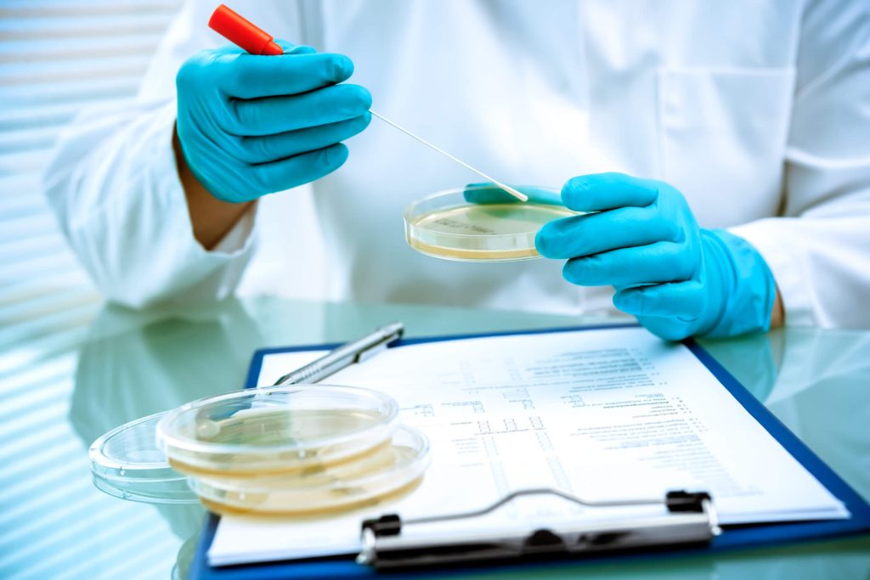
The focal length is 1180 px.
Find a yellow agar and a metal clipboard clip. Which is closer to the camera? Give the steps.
Yellow agar: pixel (483, 230), depth ~ 55.2 cm
Metal clipboard clip: pixel (542, 541), depth ~ 41.4 cm
Comparison: 41.4 < 55.2
Answer: metal clipboard clip
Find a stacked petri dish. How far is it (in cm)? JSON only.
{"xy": [294, 449], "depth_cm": 42.7}
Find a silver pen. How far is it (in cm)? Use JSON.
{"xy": [343, 356], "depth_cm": 56.4}
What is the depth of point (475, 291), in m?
0.748
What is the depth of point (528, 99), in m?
0.714
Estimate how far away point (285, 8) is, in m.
0.736
